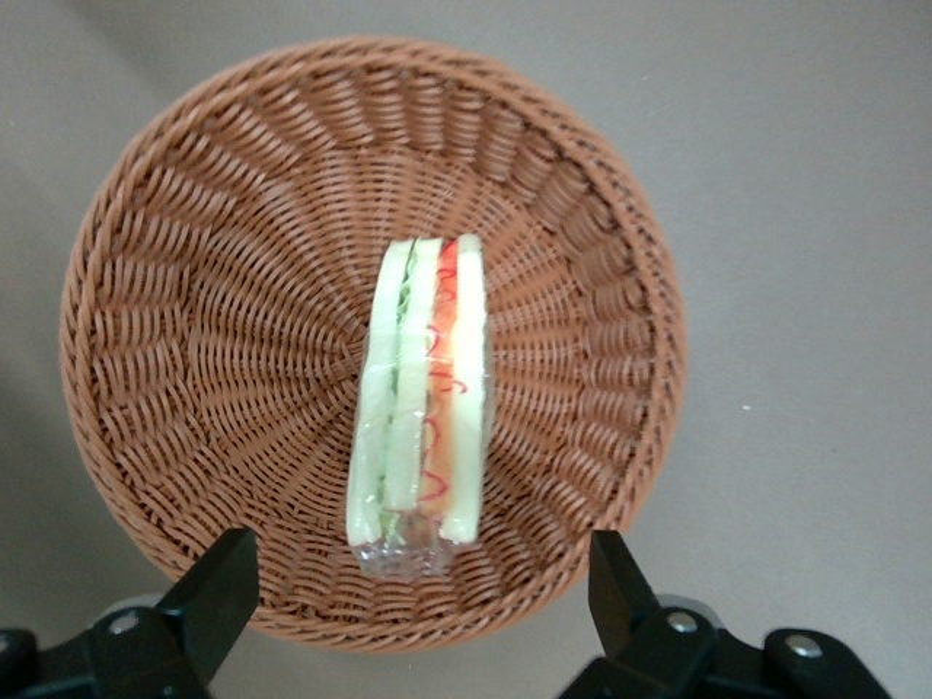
Robot, how far forward along the gripper's axis is the basket near (191, 262) from your fingertips? I need it in mm. No need to be exact. Tell me briefly.
Around 150 mm to go.
need to line up on the basket near (191, 262), how much each way
I need it in mm. No need to be exact. Reply in plain English.
Needs 134 mm left and 79 mm up to point at the basket near (191, 262).
